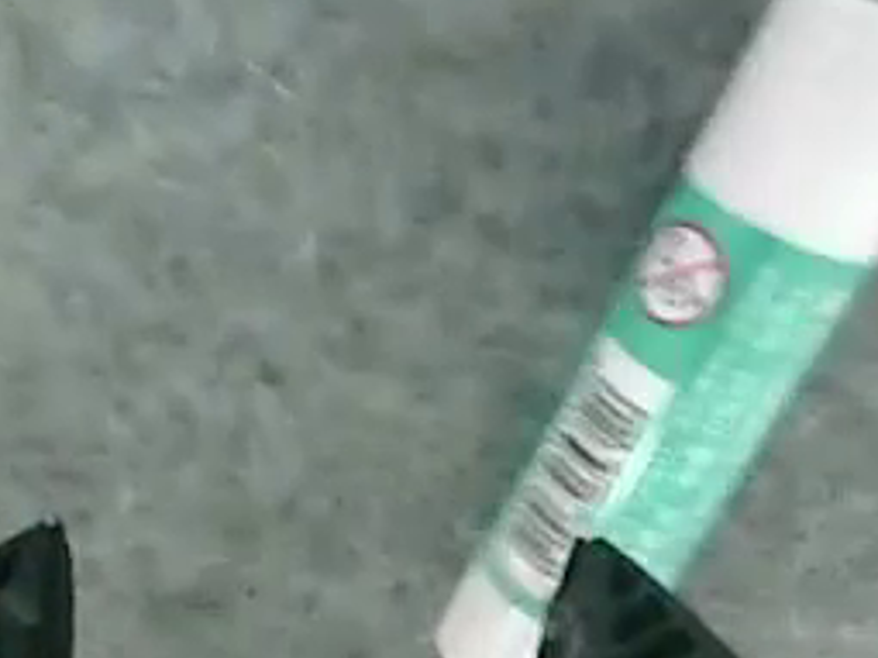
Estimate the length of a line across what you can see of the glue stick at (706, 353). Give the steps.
True size ≈ 1.9 cm
Edges: (614, 303), (789, 398)
Apparent size = √((789 − 614)² + (398 − 303)²) = 199 px
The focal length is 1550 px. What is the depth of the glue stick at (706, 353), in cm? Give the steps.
Depth = focal length × true size ÷ apparent size = 1550 × 1.9 ÷ 199 = 14.8 cm
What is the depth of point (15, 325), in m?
0.171
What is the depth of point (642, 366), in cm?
15.8
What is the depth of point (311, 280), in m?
0.167
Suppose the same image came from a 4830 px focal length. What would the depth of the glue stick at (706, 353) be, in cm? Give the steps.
Depth = focal length × true size ÷ apparent size = 4830 × 1.9 ÷ 199 = 46.1 cm
